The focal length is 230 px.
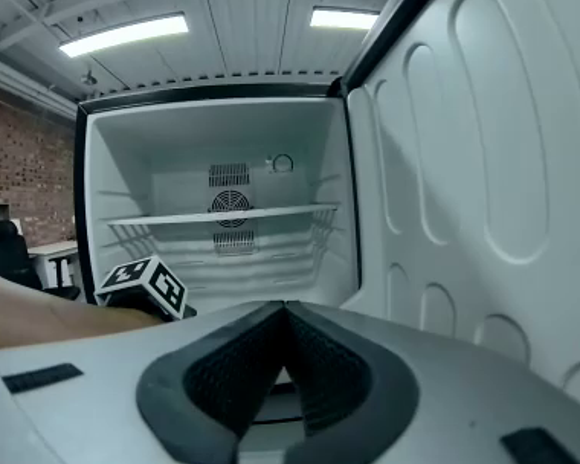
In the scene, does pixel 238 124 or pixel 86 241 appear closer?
pixel 86 241

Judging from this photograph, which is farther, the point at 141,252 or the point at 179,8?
the point at 179,8

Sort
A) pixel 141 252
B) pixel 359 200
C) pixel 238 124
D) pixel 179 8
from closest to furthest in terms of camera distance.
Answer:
pixel 359 200
pixel 238 124
pixel 141 252
pixel 179 8

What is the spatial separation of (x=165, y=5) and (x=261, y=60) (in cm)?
142.6

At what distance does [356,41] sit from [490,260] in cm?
311.6

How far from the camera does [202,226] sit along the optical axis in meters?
0.488

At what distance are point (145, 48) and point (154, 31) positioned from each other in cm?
91.7

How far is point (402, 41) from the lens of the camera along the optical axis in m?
0.135

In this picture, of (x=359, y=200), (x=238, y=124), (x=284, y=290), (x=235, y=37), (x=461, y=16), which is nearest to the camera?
(x=461, y=16)

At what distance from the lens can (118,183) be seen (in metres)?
0.324

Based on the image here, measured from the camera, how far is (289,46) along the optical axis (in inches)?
86.36

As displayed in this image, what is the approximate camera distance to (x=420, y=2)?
98mm

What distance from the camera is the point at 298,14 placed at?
1645 mm

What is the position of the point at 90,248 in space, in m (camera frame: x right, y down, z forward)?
(-0.277, 0.033, 0.267)

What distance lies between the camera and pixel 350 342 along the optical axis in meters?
0.078

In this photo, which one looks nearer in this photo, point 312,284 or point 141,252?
point 141,252

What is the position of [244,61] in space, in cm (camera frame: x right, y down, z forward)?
(-59.1, -218.1, 245.0)

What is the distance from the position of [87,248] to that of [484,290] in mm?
423

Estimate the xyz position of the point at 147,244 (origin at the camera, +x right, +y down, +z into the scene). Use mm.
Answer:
(-288, 34, 429)

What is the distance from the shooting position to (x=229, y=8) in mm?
1474

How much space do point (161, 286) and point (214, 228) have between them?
0.828 feet

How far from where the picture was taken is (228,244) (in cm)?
50.4

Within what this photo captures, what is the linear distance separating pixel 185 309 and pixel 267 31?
273.7 cm
